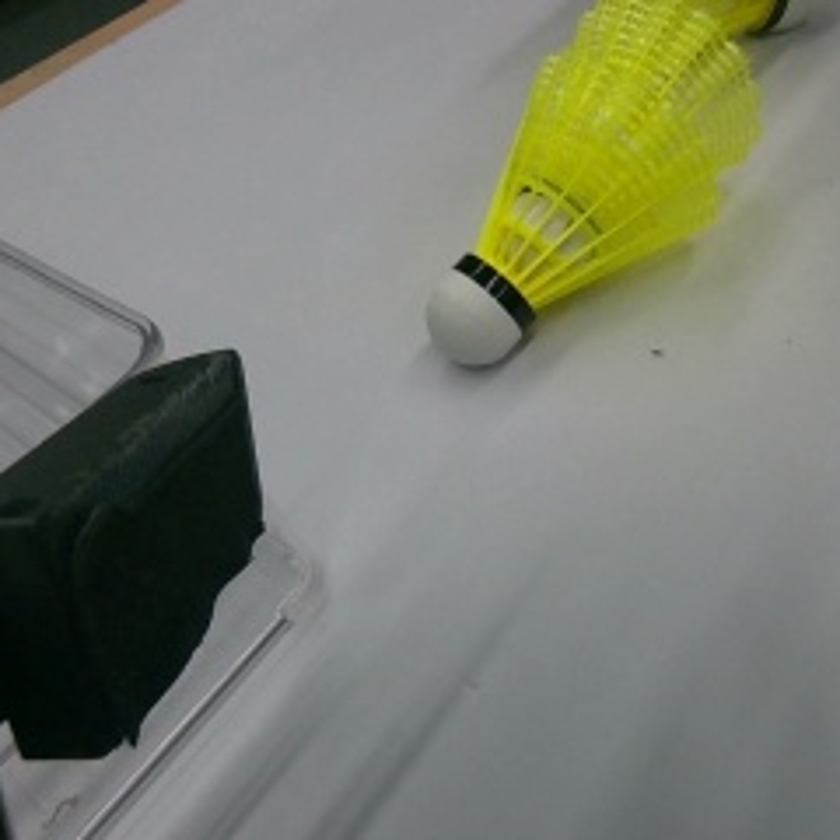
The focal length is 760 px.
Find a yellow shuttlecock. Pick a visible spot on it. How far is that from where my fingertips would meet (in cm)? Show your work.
Where the fingertips would meet: pixel (569, 387), depth: about 10.8 cm
Yellow shuttlecock: pixel (642, 110), depth: about 20.4 cm
Forward = object depth - fingertip depth = 20.4 - 10.8 = 9.6 cm
Right of the fingertips: about 2.4 cm
Down from the fingertips: about -7.9 cm
Total distance = sqrt(forward^2 + right^2 + down^2) = sqrt(9.6^2 + 2.4^2 + (-7.9)^2) = 12.7 cm
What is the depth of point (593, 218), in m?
0.207
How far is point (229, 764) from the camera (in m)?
0.154
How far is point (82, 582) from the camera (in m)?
0.063
